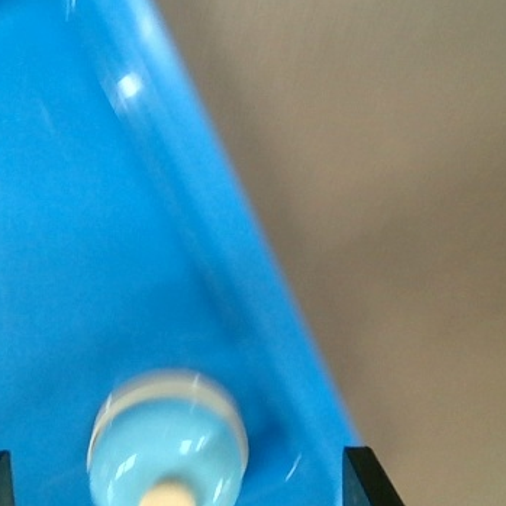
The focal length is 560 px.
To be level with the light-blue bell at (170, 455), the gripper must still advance 30 mm.
